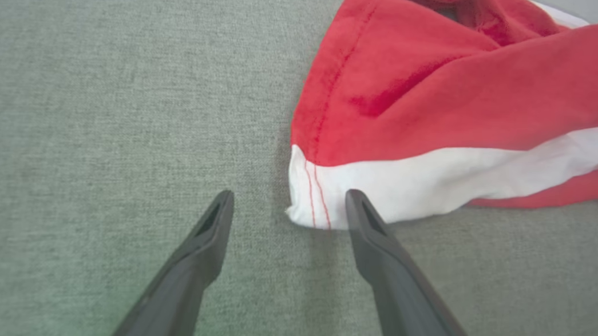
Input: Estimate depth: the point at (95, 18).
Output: 0.147 m.
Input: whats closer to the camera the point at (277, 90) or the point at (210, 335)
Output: The point at (210, 335).
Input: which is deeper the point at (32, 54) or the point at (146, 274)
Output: The point at (32, 54).
